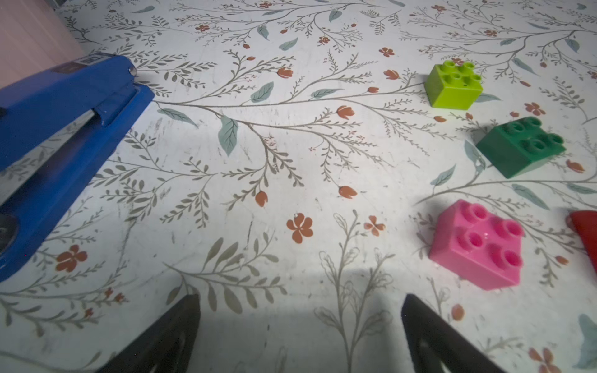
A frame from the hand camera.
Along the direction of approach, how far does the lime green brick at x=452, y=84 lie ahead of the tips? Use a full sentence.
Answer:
The approach depth from the fingertips to the lime green brick at x=452, y=84 is about 12.5 cm.
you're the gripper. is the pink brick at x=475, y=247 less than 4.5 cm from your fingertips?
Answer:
nope
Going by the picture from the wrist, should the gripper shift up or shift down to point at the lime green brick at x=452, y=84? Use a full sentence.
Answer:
As shown by the wrist cam, the gripper reaches the lime green brick at x=452, y=84 in aim by moving up.
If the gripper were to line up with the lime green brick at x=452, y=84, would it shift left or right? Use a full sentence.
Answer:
To center on the lime green brick at x=452, y=84, the arm must translate right.
